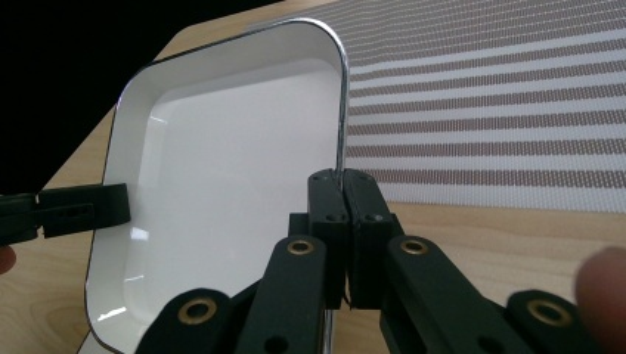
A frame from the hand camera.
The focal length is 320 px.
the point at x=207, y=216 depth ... 161 millimeters
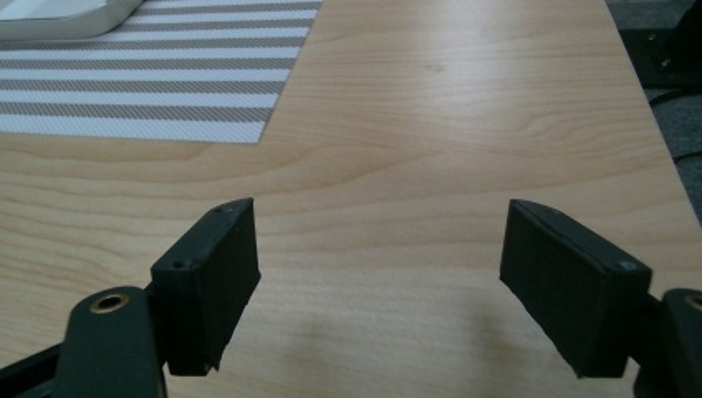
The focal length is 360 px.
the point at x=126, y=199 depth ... 166 millimeters
